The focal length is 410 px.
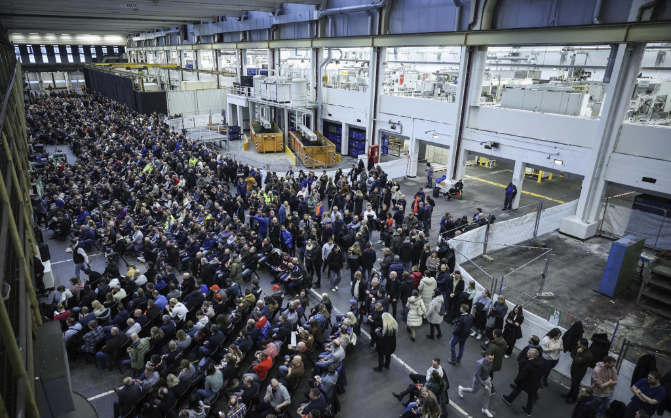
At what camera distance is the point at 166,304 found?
9.06 m

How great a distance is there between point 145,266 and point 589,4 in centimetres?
1748

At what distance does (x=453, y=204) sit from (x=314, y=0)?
583 inches

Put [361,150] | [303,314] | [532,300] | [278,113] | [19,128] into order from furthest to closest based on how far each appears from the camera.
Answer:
[278,113] → [361,150] → [19,128] → [532,300] → [303,314]

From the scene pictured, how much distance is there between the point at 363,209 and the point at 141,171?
10428 mm

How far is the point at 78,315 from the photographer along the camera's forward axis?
29.5 ft

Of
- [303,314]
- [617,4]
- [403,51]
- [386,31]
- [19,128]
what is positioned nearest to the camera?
[303,314]

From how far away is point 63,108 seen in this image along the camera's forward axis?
115ft

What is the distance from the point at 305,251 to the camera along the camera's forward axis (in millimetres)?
11555

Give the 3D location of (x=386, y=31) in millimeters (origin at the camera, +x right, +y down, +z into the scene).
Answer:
(2763, -9555, 22094)

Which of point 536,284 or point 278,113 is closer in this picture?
point 536,284

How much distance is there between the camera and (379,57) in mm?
22766

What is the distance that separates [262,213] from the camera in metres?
13.4

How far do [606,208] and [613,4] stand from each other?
279 inches

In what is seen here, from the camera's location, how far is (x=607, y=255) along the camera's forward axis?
14211 mm

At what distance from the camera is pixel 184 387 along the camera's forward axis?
7.03 metres

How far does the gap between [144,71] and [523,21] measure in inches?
1688

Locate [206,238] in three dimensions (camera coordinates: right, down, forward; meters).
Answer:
(-3.88, 0.87, 12.33)

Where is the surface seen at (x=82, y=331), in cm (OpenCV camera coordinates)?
(-523, 253, 850)

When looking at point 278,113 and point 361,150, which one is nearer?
point 361,150

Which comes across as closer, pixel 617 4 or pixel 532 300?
pixel 532 300

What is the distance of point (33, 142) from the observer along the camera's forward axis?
26.3 meters

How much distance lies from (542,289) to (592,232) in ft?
17.8
